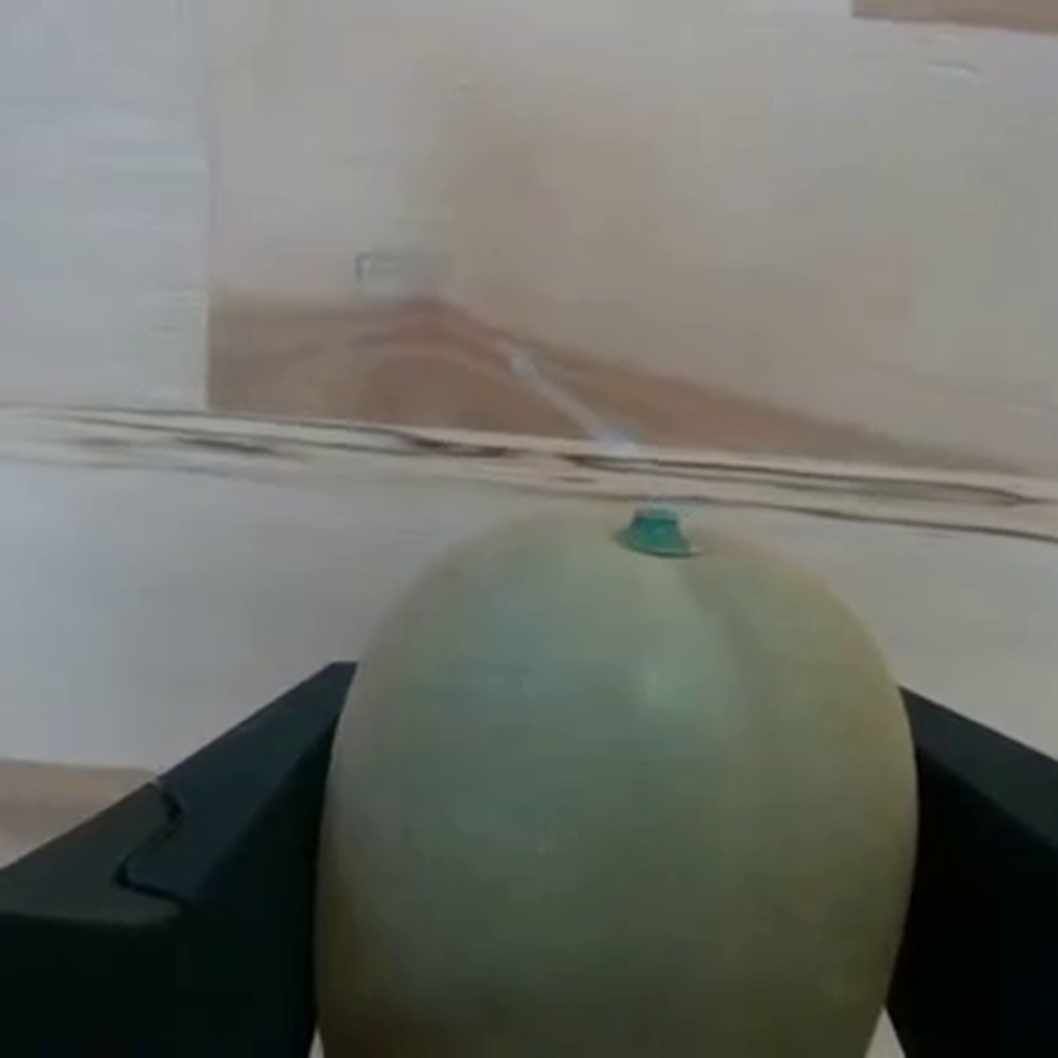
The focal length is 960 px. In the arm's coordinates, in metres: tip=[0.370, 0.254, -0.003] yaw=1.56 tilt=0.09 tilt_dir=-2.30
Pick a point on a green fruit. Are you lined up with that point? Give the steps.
Green fruit: pixel (621, 780)
Going straight down, the gripper lands at: (599, 692)
Offset right in the picture ≈ 0.000 m
Offset up in the picture ≈ 0.011 m (measured parallel to the ground, though from here the point appears below the landing spot)
Picture right, in the arm's axes = (cos(yaw), sin(yaw)) = (cos(1.56), sin(1.56)) = (0.011, 1.000)
Picture up, in the arm's axes = (-sin(yaw), cos(yaw)) = (-1.000, 0.011)
Move = offset right × picture right + offset up × picture up = 0.000 × (0.011, 1.000) + 0.011 × (-1.000, 0.011) = (-0.011, 0.000) m
Goal = tip + move = (0.370, 0.254) + (-0.011, 0.000) = (0.359, 0.254) m
Length of the move = √((-0.011)² + 0.000²) = 0.011 m
Lined up (within 0.02 m)? 0.011 < 0.02, so yes
